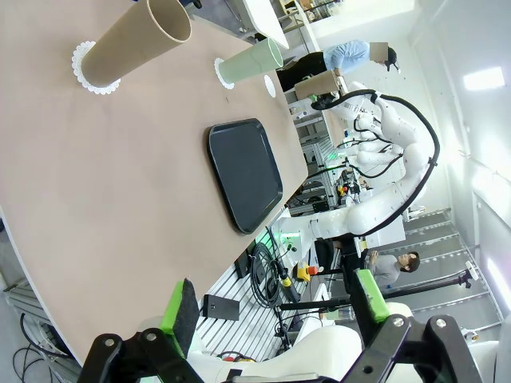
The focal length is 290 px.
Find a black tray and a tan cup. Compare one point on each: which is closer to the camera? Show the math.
Black tray: pixel (238, 145), depth ~ 73.3 cm
Tan cup: pixel (153, 27), depth ~ 27.7 cm
Compare the depths: 27.7 < 73.3
Answer: tan cup
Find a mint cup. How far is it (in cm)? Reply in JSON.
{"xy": [261, 57], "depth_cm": 66.8}
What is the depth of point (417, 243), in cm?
457.2
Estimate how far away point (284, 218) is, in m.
1.244
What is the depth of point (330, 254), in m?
2.583
